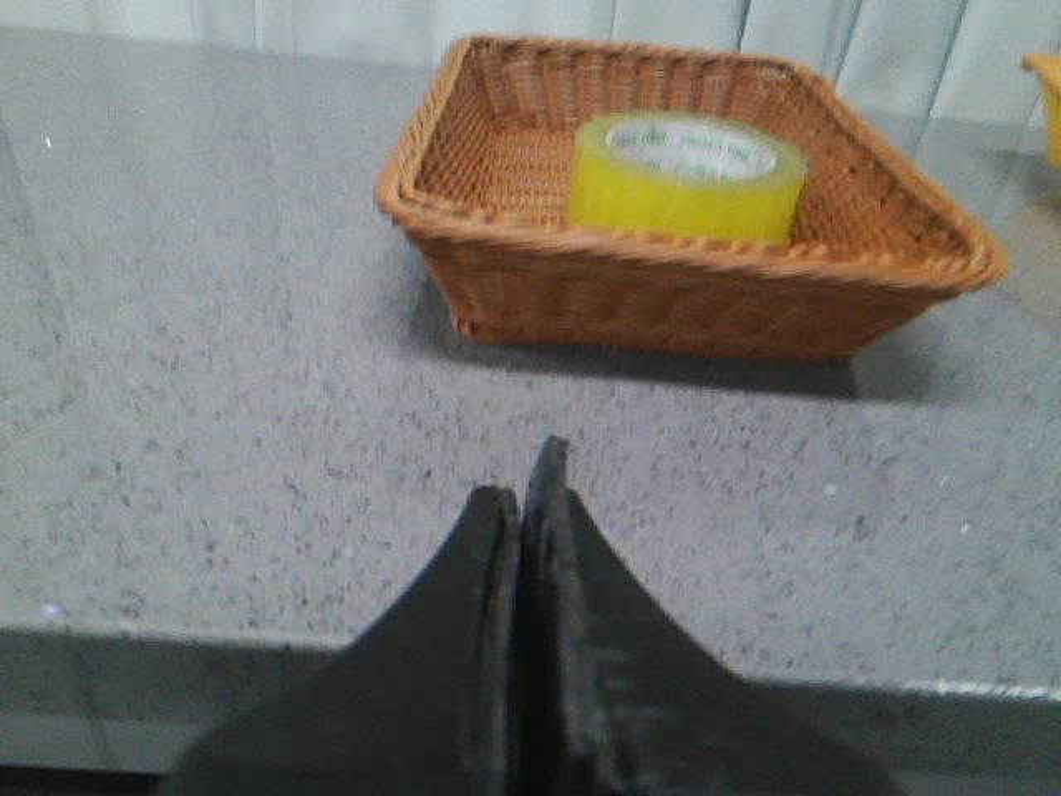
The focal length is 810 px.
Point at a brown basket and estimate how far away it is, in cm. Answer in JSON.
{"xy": [473, 181], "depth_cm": 44.8}
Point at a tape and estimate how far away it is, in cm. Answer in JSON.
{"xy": [654, 173], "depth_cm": 35.7}
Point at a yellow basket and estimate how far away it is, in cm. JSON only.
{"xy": [1033, 62], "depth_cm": 59.0}
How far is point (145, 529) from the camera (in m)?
0.243
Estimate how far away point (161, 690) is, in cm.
22.0
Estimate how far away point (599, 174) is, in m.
0.371
